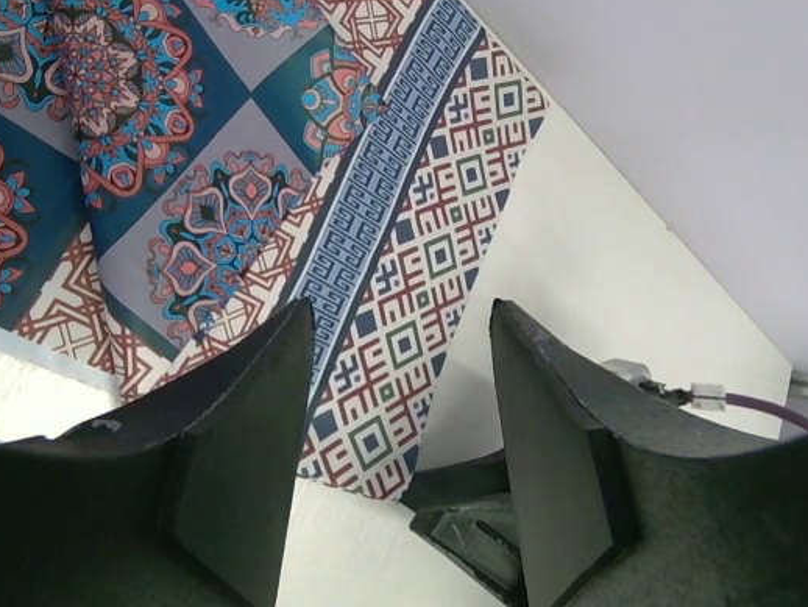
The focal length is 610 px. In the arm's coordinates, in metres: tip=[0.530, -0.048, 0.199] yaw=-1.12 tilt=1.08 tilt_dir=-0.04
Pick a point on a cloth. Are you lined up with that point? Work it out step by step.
Cloth: at (205, 100)
Going straight down, the gripper lands at: (163, 282)
Error right in the image: about 0.018 m
Error up in the image: about 0.083 m
Image right, in the arm's axes = (cos(yaw), sin(yaw)) = (cos(-1.12), sin(-1.12)) = (0.436, -0.900)
Image up, in the arm's axes = (-sin(yaw), cos(yaw)) = (0.900, 0.436)
Move = error right * image right + error up * image up = 0.018 * (0.436, -0.900) + 0.083 * (0.900, 0.436) = (0.083, 0.020) m
Goal = tip + move = (0.530, -0.048) + (0.083, 0.020) = (0.613, -0.028) m
Length of the move = sqrt(0.083^2 + 0.020^2) = 0.085 m
Lined up (within 0.02 m)? 0.085 >= 0.02, so no
